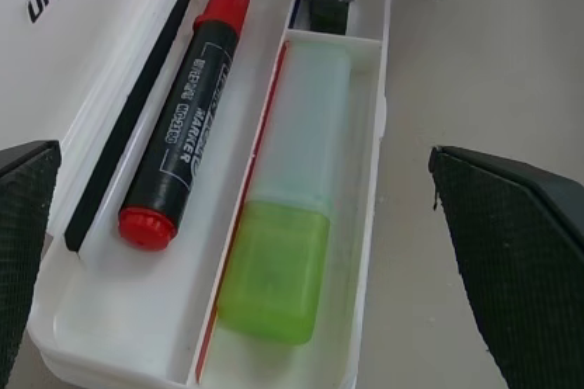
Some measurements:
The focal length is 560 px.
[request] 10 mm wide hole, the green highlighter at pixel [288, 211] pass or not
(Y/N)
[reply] N
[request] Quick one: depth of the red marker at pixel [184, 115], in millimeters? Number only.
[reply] 190
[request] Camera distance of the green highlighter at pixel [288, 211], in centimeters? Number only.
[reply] 17.3
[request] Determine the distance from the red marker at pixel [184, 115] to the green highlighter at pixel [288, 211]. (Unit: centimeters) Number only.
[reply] 4.8
